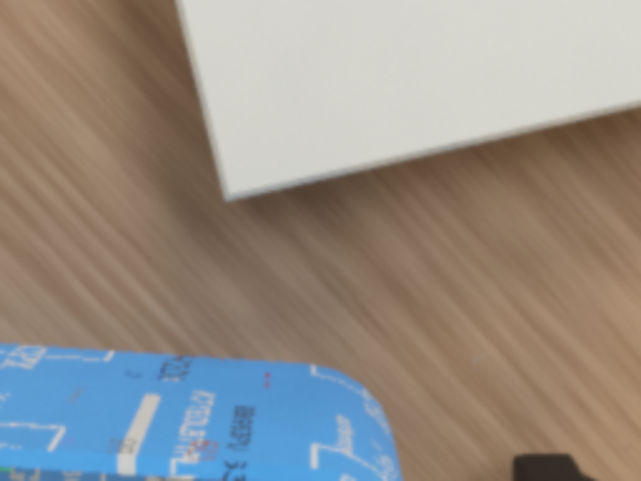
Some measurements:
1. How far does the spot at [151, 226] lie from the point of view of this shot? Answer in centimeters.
15.3 centimeters
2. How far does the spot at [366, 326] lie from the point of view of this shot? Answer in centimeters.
15.6 centimeters
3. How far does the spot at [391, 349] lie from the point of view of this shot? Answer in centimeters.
15.6 centimeters
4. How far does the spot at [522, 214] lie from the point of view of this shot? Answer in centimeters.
15.3 centimeters
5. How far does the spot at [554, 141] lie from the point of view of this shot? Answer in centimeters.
15.2 centimeters
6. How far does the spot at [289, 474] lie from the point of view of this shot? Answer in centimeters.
11.9 centimeters
